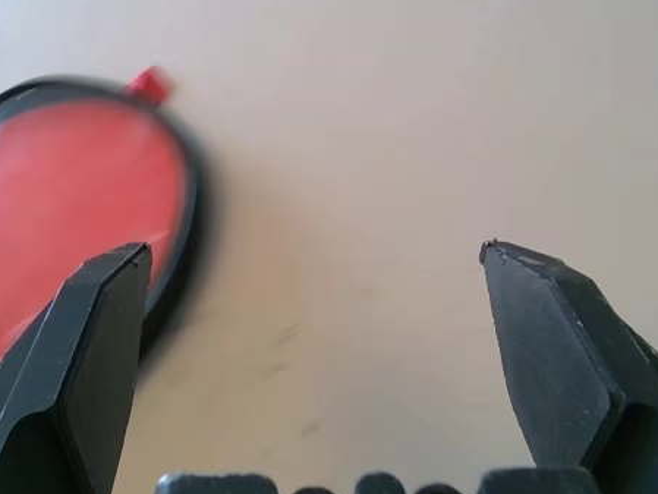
Question: Depth to the surface at (87, 304), please. Tell me briefly.
Answer: Estimated at 91 mm.

Question: Estimate how far the surface at (16, 406) lies from the surface at (608, 336) in the physical scene. Tell me briefly.
Answer: Best guess: 83 mm.

Question: Quick check: how far is the surface at (93, 490) from the surface at (35, 480)? Tell me briefly.
Answer: roughly 13 mm

